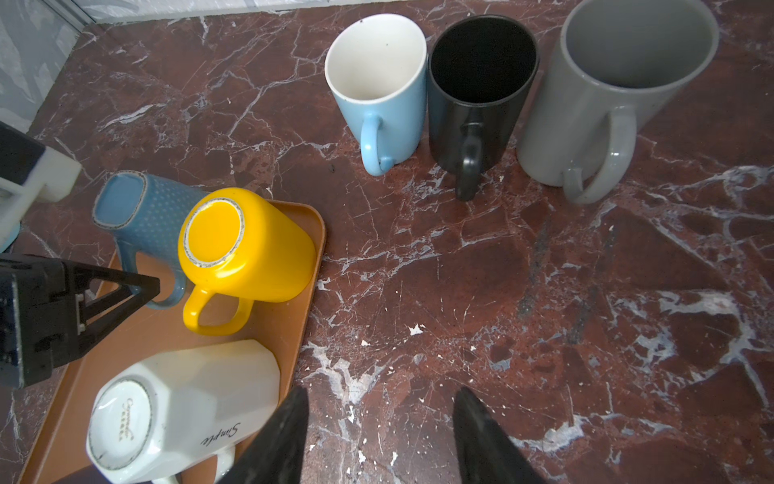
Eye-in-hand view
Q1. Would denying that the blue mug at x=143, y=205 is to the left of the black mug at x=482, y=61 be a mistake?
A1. Yes

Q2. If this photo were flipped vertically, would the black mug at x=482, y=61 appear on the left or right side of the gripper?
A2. Right

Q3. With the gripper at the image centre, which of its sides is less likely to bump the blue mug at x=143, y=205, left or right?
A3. Right

